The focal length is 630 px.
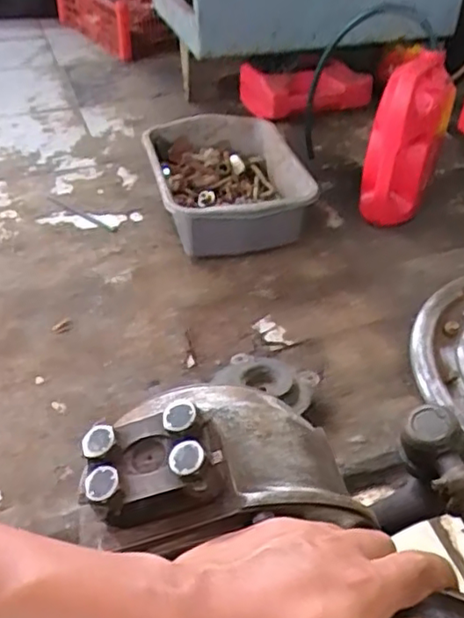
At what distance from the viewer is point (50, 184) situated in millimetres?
1148

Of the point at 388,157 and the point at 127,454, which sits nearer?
the point at 127,454

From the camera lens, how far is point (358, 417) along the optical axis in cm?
80.2

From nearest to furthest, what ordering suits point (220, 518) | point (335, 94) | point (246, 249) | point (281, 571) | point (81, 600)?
point (81, 600) < point (281, 571) < point (220, 518) < point (246, 249) < point (335, 94)

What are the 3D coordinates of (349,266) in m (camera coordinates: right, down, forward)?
(0.189, -0.069, 1.016)

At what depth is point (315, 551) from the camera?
280 millimetres

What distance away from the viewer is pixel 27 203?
110.4cm

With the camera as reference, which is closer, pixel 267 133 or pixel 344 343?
pixel 344 343

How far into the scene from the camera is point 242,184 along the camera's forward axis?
1.053 meters

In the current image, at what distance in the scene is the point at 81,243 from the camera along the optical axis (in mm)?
1055

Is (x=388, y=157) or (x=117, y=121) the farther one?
(x=117, y=121)

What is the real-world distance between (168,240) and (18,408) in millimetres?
387

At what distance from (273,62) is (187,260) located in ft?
1.357

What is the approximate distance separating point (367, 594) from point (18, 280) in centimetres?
80.6

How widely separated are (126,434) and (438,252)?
2.725 feet

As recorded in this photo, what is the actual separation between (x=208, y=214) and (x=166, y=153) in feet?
0.540

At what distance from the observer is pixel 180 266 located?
102.8cm

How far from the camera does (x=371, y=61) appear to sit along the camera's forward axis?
4.003ft

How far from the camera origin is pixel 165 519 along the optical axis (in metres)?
0.327

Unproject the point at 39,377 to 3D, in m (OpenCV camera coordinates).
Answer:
(-0.253, 0.091, 0.844)

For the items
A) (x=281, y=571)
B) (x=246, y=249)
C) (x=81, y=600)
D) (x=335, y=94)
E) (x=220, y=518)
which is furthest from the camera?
(x=335, y=94)

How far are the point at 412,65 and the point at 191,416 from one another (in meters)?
0.769

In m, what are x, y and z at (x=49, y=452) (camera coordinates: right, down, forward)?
(-0.229, 0.180, 0.800)
